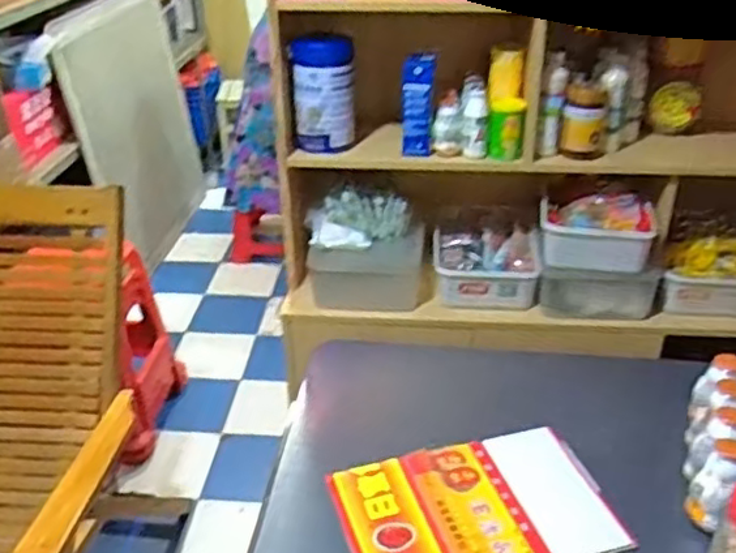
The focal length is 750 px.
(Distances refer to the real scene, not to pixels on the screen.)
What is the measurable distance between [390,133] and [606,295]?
58.6 cm

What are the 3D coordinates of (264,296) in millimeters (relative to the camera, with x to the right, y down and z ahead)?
(-376, 73, 2717)

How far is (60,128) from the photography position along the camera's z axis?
232.6 cm

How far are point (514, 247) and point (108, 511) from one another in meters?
1.030

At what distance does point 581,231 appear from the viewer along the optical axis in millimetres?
1545

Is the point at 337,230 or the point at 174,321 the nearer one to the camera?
the point at 337,230

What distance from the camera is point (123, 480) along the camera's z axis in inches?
76.53

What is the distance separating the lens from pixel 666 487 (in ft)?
3.056

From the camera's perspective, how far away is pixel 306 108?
1545 mm

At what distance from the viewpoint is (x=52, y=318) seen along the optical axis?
159.8 centimetres

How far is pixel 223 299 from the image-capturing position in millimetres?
2710

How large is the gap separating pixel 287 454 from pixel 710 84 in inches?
55.18

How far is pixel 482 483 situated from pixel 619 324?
2.713 feet

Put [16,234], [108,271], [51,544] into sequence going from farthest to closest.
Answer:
[16,234]
[108,271]
[51,544]

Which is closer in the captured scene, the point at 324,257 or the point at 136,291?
the point at 324,257

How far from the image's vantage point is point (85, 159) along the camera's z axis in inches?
98.51

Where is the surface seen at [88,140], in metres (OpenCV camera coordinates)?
(-0.940, -0.458, 2.516)

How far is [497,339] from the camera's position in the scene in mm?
1646

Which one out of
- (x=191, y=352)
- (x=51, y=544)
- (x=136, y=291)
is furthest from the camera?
(x=191, y=352)

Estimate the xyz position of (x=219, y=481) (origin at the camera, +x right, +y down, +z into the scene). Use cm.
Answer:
(-39.3, 54.5, 198.6)

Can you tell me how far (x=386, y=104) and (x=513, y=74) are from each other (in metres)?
0.307

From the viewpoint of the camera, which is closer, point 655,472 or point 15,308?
point 655,472

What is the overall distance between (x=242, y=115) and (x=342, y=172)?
1.271m
